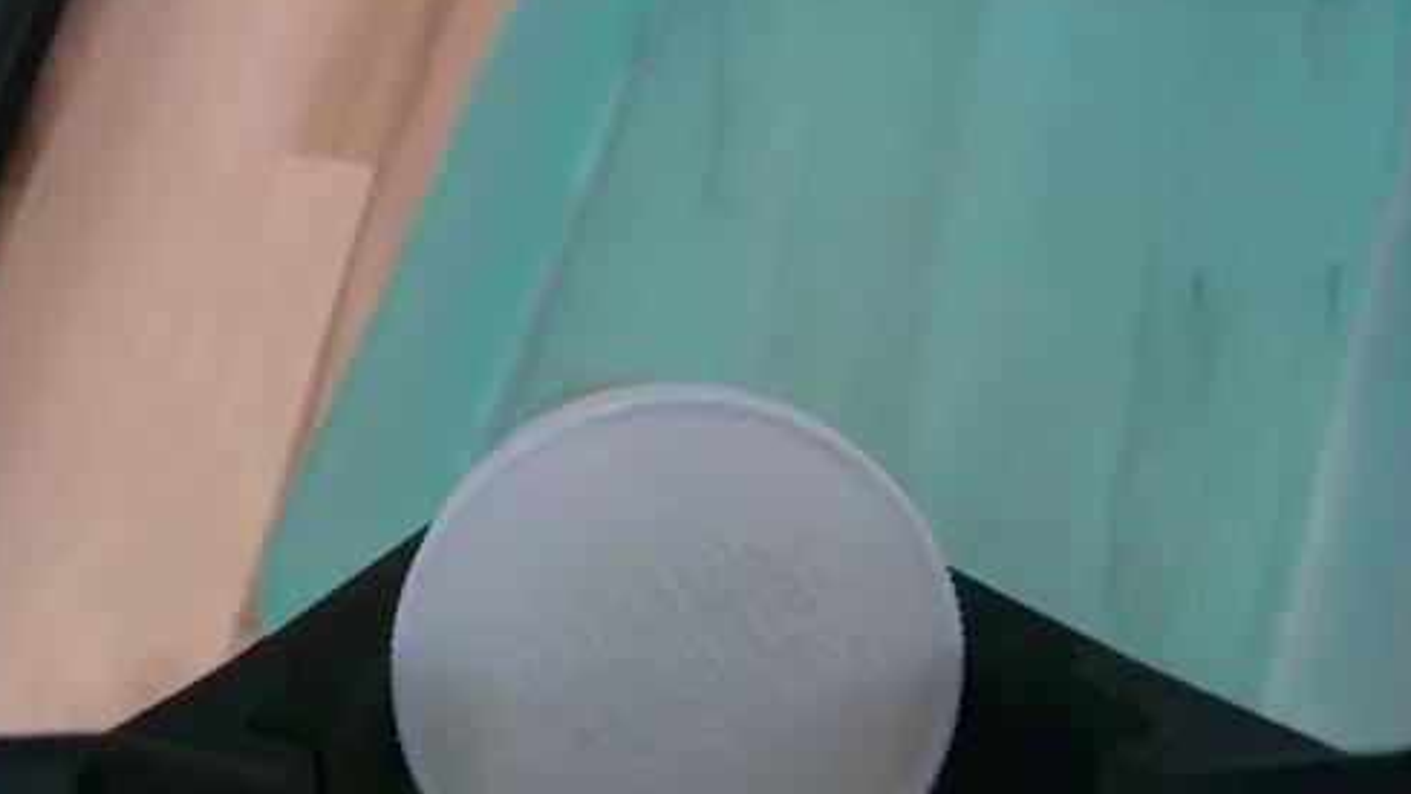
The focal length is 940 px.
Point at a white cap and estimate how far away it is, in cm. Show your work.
Location: (673, 656)
Edges: (393, 648), (959, 648)
Span in pixels = 959 - 393 = 566 px
Real span ≈ 4.4 cm
Depth = focal length * real span / span in pixels = 940 * 4.4 / 566 = 7.3 cm
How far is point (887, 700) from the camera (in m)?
0.070
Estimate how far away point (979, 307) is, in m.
0.202
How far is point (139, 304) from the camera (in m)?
0.217
